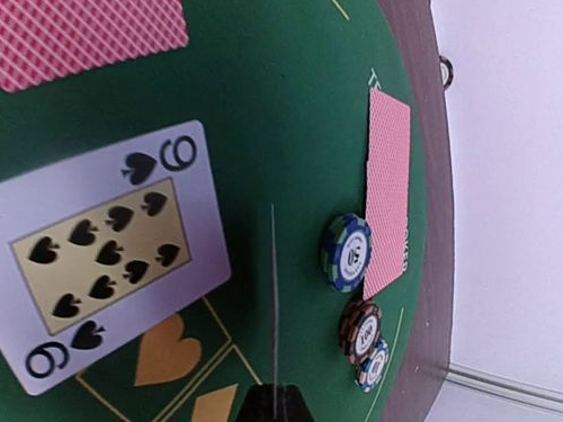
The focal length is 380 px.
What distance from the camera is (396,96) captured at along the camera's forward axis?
9.61 inches

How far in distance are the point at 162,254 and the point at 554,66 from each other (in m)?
0.366

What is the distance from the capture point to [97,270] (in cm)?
10.6

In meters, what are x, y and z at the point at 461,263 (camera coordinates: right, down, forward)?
(0.249, 0.074, 0.488)

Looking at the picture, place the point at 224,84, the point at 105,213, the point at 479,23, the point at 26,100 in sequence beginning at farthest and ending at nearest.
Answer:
the point at 479,23
the point at 224,84
the point at 105,213
the point at 26,100

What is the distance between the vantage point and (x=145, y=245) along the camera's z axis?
0.118m

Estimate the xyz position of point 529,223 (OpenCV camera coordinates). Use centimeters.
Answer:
(29.4, 1.7, 38.8)

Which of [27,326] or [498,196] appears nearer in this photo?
[27,326]

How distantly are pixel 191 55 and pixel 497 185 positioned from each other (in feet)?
1.277

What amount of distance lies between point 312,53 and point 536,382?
673 mm

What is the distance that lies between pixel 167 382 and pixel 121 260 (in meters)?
0.054

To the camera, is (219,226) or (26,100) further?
(219,226)

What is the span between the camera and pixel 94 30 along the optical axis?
0.091 metres

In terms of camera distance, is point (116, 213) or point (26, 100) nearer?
point (26, 100)

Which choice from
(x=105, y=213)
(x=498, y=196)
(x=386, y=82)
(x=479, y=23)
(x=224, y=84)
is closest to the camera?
(x=105, y=213)

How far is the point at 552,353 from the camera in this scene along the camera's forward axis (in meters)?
0.468

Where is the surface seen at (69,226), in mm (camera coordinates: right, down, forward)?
(-60, 5, 97)

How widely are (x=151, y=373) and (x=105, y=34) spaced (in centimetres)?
11.5

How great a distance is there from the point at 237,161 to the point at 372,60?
122 mm

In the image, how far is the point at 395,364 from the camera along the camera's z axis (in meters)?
0.332

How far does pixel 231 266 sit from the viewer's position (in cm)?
14.9

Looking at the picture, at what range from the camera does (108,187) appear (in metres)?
0.105

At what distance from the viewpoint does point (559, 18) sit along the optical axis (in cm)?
24.9
